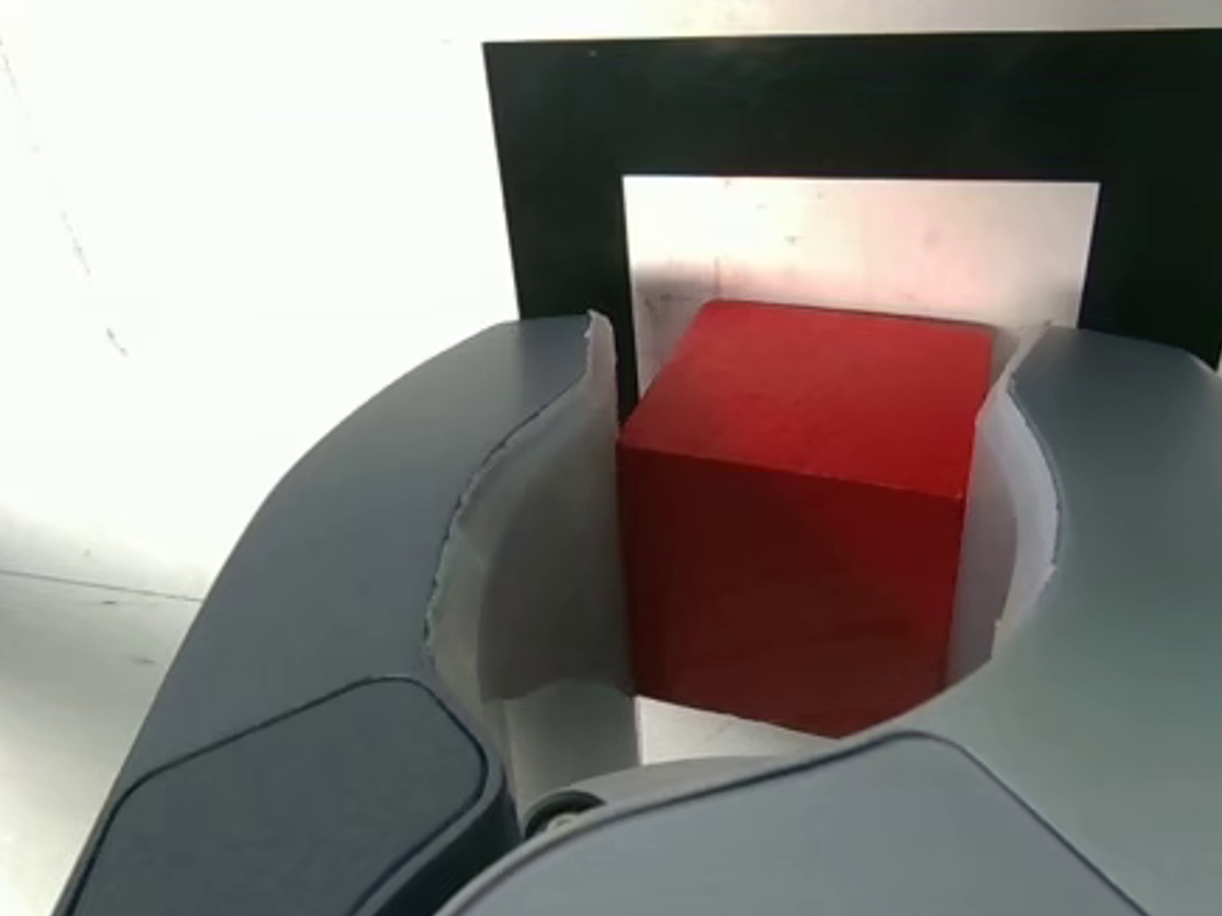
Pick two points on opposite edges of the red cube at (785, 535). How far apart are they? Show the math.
True size ≈ 5.5 cm
Endpoints: (757, 721), (821, 310)
Size in pixels = √((821 - 757)² + (721 - 310)²) = 416 px
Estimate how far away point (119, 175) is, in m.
0.174
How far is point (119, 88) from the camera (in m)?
0.166
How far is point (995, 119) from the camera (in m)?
0.135
